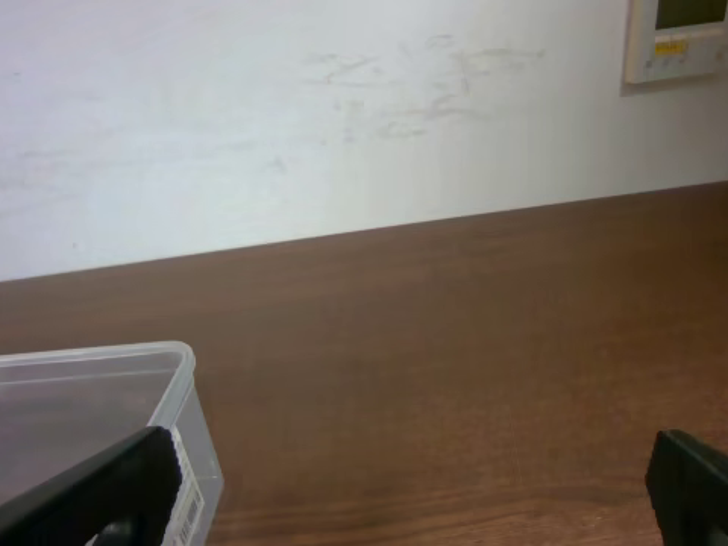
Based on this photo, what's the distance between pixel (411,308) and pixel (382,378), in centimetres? Approximately 9.7 centimetres.
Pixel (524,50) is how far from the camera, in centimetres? Roughly 54.4 centimetres.
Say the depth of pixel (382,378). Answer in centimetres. Depth: 37.8 centimetres.
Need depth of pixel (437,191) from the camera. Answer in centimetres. Approximately 61.9 centimetres.
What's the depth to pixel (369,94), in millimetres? It's roughly 568 millimetres from the lens.
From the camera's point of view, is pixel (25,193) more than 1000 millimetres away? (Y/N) N.
